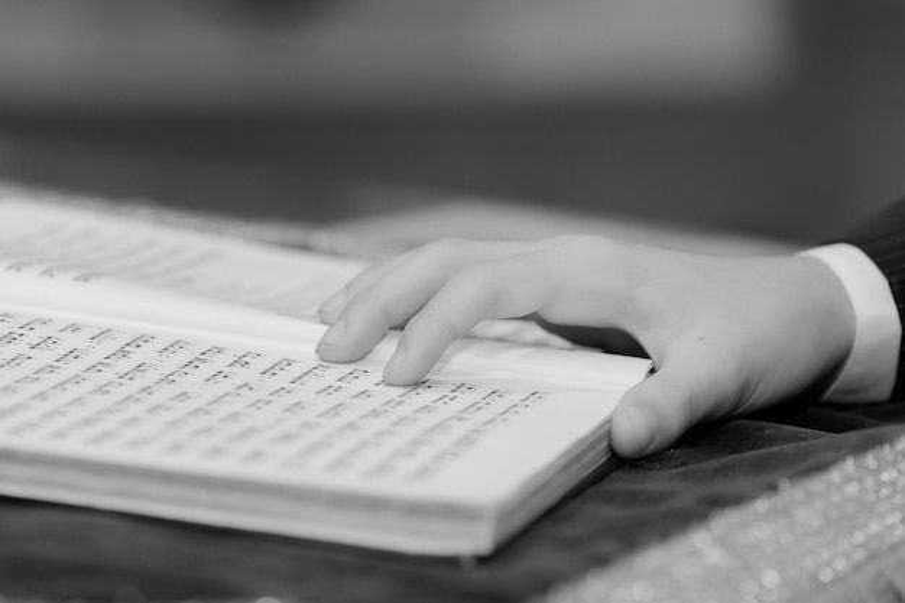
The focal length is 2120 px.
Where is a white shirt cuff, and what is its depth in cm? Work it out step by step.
Location: (868, 327)
Edge pixels: (853, 246), (873, 401)
Apparent size = √((873 − 853)² + (401 − 246)²) = 156 px
Real size ≈ 5.2 cm
Depth = focal length × real size / apparent size = 2120 × 5.2 / 156 = 70.7 cm
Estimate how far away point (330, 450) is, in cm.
53.9
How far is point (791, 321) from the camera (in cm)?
65.4
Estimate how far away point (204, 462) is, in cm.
52.8
